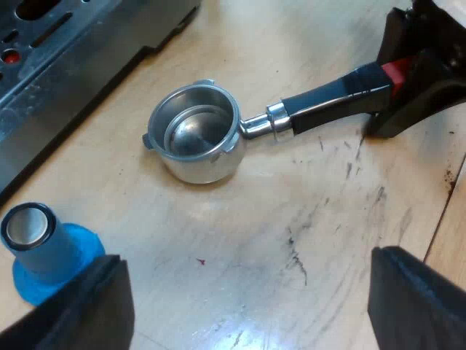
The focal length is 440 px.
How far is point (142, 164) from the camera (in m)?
0.303
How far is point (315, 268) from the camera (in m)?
0.282
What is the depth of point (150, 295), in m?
0.264
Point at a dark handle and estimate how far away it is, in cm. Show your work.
Position in the image: (362, 91)
Edges: (291, 120), (391, 80)
Span in pixels = sqrt((391 - 291)^2 + (120 - 80)^2) = 108 px
Physical span: about 6.8 cm
Distance from the camera = focal length * physical span / span in pixels = 440 * 6.8 / 108 = 27.7 cm
